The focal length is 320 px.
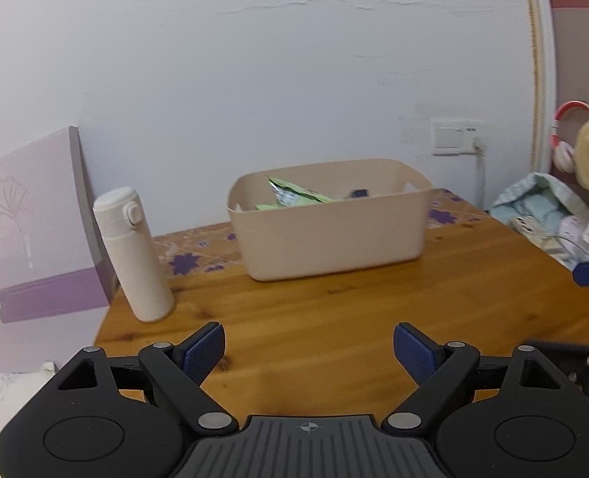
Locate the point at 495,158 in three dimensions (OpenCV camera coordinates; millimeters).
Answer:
(555, -231, 750)

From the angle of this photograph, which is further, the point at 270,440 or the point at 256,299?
the point at 256,299

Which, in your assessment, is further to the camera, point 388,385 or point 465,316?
point 465,316

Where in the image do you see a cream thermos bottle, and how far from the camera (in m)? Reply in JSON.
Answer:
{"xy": [132, 253], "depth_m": 0.385}

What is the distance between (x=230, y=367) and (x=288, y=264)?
0.181m

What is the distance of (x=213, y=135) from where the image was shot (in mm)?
636

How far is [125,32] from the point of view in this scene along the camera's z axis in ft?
1.642

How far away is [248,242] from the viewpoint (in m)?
0.454

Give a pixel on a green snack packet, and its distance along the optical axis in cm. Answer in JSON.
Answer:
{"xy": [294, 193], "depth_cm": 44.0}

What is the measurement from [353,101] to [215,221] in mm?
408

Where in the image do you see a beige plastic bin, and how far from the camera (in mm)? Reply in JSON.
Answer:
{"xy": [333, 223], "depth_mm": 431}

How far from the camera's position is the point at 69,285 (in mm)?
595

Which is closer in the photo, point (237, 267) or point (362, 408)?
point (362, 408)

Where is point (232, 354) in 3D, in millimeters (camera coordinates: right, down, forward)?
(-75, 135, 358)

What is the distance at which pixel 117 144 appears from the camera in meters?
0.603

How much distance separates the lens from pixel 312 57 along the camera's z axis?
594 mm

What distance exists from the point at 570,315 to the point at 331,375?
0.334m

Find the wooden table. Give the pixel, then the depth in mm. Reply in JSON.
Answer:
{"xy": [354, 313], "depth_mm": 395}

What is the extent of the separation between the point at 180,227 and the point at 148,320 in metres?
0.319

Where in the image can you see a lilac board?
[22,227]

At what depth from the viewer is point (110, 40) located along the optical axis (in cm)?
50.0

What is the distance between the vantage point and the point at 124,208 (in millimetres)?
364
